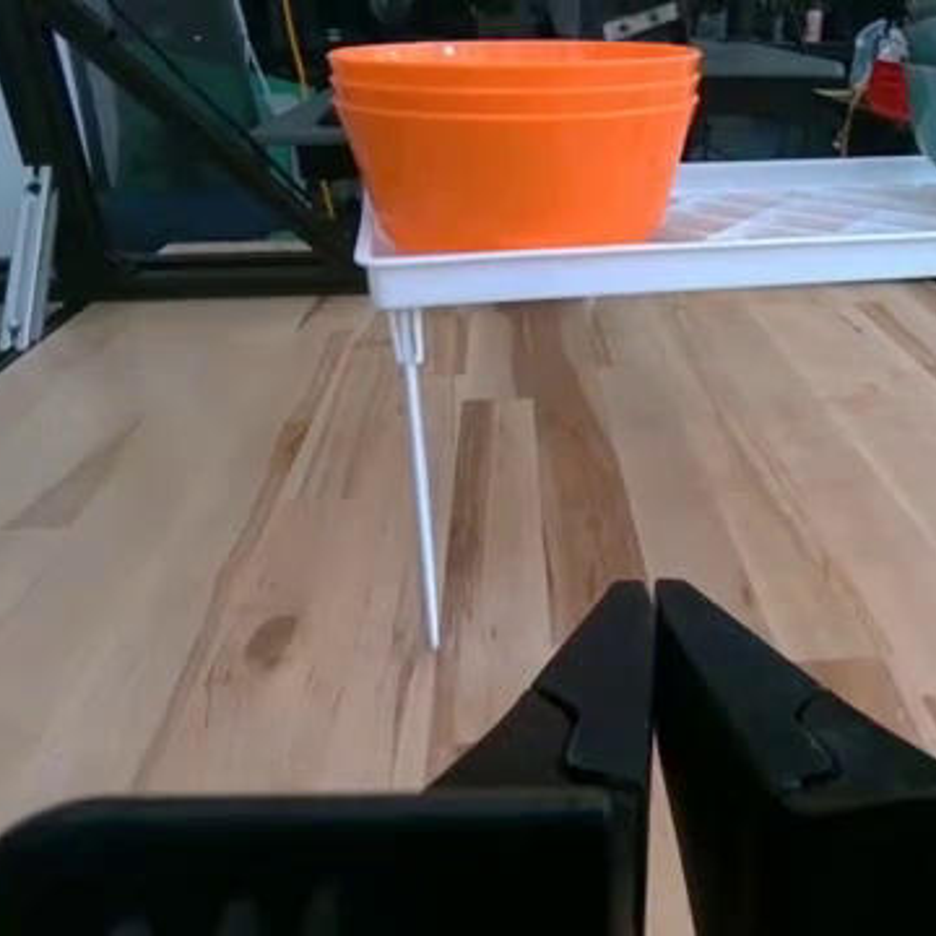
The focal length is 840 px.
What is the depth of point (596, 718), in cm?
6.7
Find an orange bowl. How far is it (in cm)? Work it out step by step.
Pixel: (484, 183)
Opposite edges: (366, 177), (675, 172)
Size in the image = sqrt((675 - 366)^2 + (177 - 172)^2) = 309 px
True size ≈ 10.2 cm
Depth = focal length * true size / size in the image = 840 * 10.2 / 309 = 27.7 cm
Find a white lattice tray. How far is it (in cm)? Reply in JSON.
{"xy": [869, 237], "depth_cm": 27.2}
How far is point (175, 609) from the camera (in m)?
0.351
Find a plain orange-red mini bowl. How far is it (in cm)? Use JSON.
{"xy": [513, 102], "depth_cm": 24.6}
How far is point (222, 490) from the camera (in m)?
0.437
